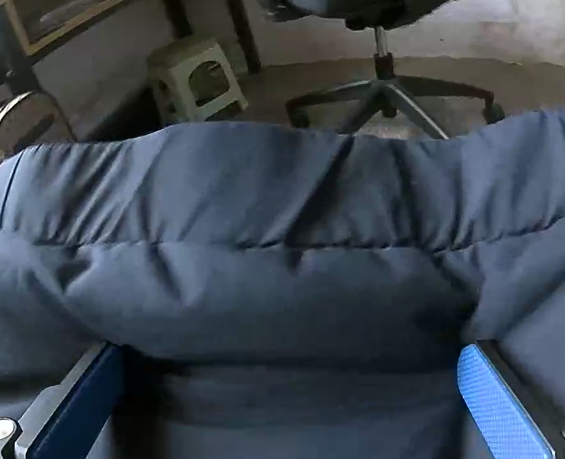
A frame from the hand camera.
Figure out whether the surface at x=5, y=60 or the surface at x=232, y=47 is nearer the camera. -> the surface at x=5, y=60
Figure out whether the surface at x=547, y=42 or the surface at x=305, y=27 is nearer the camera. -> the surface at x=547, y=42
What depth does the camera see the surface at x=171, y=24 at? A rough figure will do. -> 1.6 m
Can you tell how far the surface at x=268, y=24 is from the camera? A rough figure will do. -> 1.6 m
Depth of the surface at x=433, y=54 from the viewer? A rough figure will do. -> 1.4 m
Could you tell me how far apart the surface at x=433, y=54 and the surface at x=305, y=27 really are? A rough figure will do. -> 0.5 m
